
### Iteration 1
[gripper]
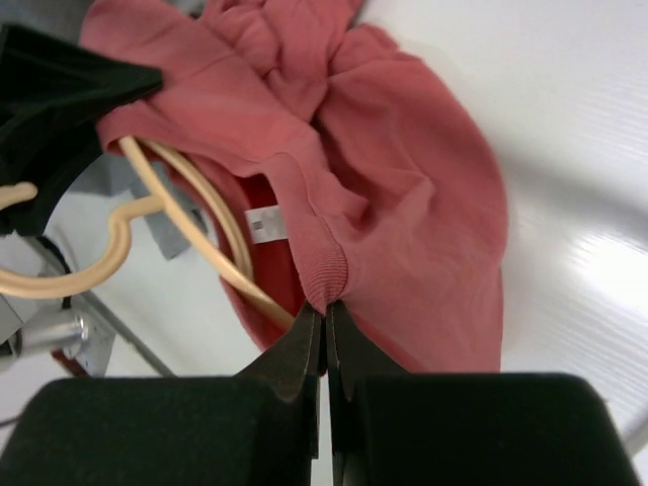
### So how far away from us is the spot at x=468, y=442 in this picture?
roughly 30mm

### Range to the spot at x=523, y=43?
roughly 279mm

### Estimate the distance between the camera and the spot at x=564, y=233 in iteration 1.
roughly 274mm

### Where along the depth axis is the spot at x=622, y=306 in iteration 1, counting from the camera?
roughly 259mm


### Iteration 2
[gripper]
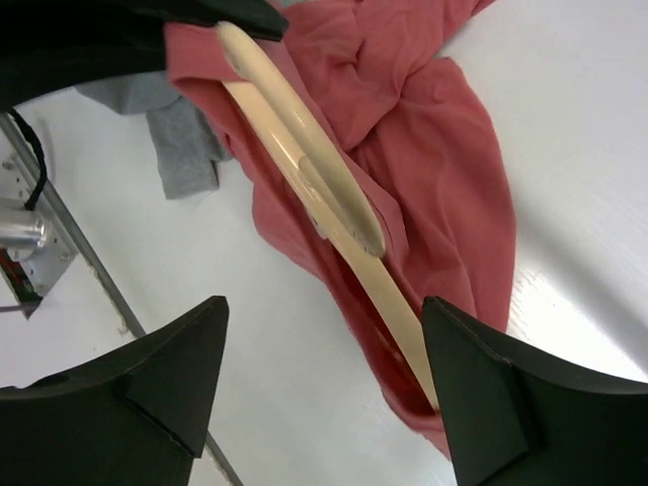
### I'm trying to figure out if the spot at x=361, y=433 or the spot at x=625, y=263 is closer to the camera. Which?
the spot at x=625, y=263


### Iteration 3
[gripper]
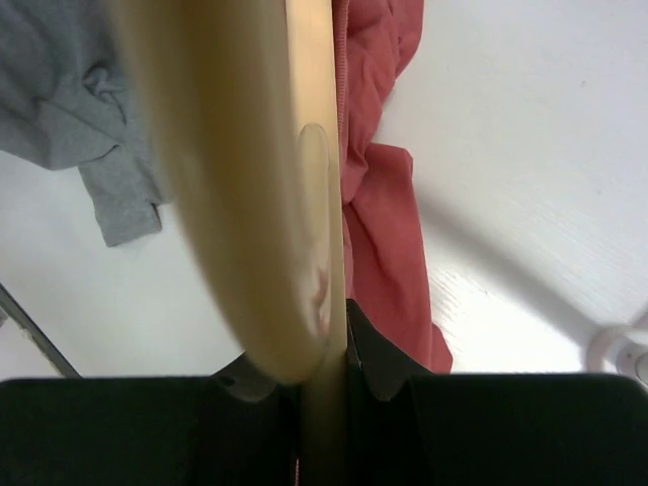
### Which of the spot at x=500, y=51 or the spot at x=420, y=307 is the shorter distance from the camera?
the spot at x=420, y=307

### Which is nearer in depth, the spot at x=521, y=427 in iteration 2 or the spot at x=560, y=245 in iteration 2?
the spot at x=521, y=427 in iteration 2

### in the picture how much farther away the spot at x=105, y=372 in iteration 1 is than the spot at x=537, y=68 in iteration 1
roughly 272mm


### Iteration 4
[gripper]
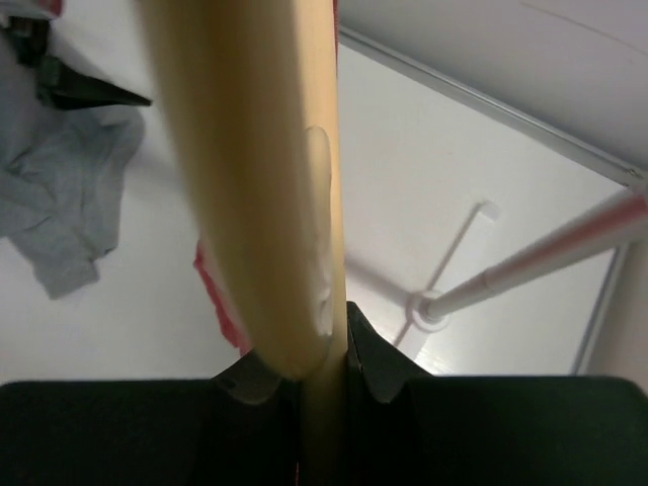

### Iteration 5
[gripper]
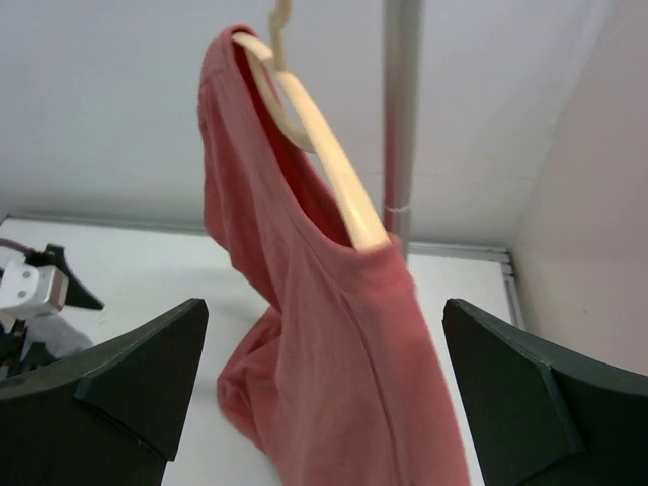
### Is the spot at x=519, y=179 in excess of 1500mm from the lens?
no

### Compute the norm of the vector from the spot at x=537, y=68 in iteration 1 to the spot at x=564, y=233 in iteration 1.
roughly 117mm

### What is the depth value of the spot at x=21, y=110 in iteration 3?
roughly 442mm

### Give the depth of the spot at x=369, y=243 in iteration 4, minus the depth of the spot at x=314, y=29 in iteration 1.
273mm

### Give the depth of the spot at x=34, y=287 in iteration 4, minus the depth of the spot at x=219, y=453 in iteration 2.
132mm

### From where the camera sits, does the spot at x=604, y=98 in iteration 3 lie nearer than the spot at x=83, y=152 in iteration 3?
yes

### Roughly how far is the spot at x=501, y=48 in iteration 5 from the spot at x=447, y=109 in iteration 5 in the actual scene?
roughly 114mm

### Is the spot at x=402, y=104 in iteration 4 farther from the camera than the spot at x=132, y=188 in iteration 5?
no

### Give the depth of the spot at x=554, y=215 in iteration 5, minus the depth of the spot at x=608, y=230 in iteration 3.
294mm

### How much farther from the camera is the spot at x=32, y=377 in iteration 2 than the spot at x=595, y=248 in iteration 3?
174mm

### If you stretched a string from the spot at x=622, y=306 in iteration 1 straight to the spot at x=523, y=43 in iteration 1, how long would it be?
roughly 193mm

